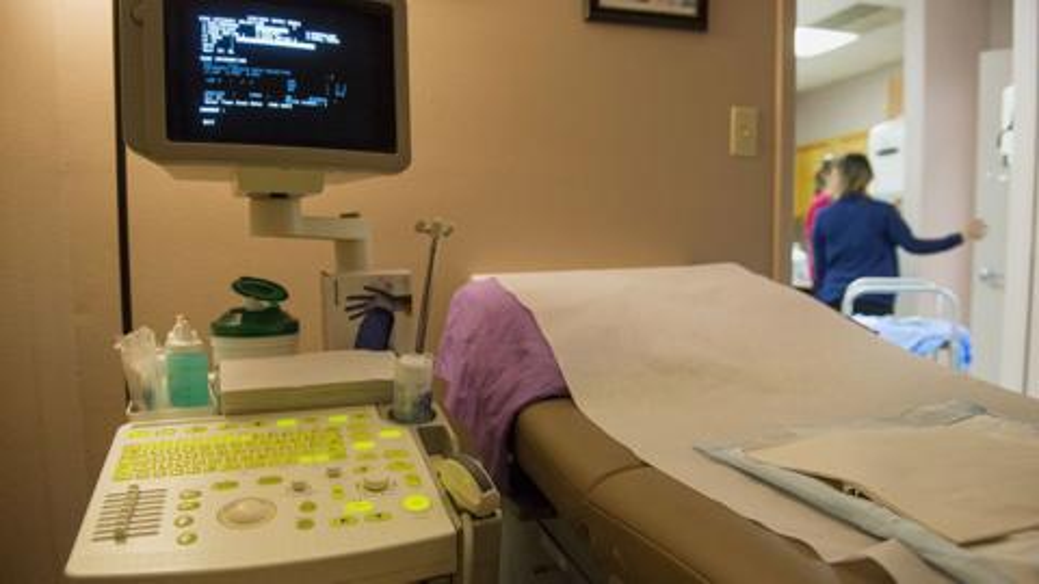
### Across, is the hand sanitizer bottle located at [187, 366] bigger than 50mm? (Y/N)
Y

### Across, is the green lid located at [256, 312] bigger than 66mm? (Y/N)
Y

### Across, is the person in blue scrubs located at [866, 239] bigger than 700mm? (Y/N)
N

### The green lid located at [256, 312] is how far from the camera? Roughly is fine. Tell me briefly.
The green lid located at [256, 312] is at a depth of 146cm.

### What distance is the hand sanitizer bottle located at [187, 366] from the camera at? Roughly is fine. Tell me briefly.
The range from the camera to the hand sanitizer bottle located at [187, 366] is 137cm.

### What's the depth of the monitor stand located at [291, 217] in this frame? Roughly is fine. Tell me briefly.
The camera sees the monitor stand located at [291, 217] at a depth of 146cm.

